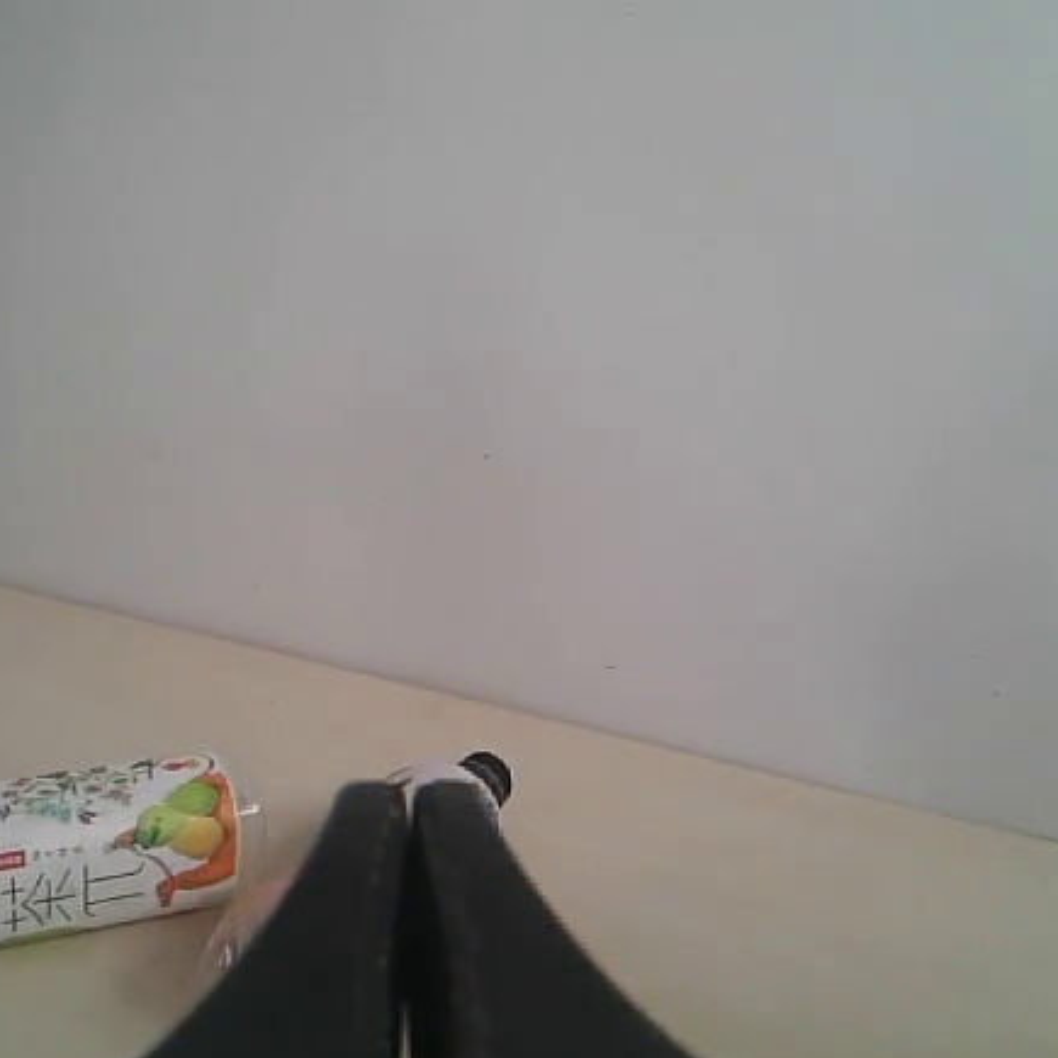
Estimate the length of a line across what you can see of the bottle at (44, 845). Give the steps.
True span ≈ 6.8 cm
Opposite edges: (31, 778), (61, 933)
Apparent span = √((61 − 31)² + (933 − 778)²) = 158 px
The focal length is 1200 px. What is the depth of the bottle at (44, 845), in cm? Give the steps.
Depth = focal length × true span / apparent span = 1200 × 6.8 / 158 = 51.6 cm
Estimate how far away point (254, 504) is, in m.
0.797
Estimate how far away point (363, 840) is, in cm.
10.1
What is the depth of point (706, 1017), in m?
0.526
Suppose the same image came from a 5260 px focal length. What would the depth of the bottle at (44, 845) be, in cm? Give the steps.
Depth = focal length × true span / apparent span = 5260 × 6.8 / 158 = 226.4 cm
